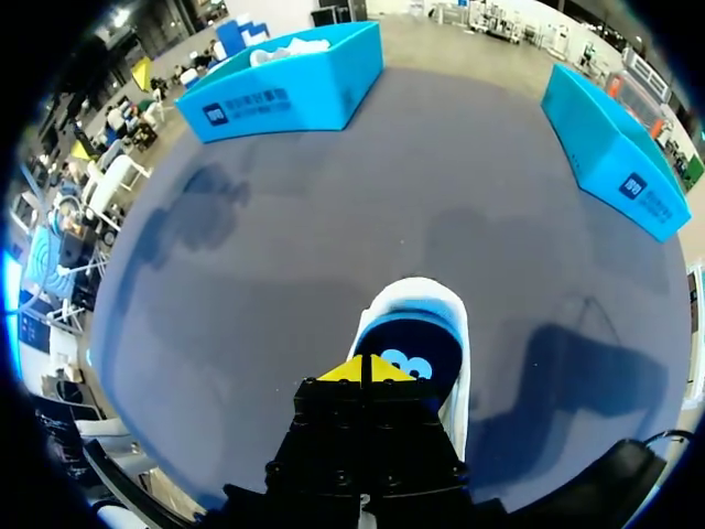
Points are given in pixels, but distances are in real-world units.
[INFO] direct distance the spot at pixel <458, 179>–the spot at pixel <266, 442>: 38.2 cm
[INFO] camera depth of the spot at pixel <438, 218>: 24.6 cm
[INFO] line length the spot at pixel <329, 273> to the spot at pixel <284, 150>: 23.0 cm
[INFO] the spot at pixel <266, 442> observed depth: 17.7 cm
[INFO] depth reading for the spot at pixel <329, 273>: 23.6 cm
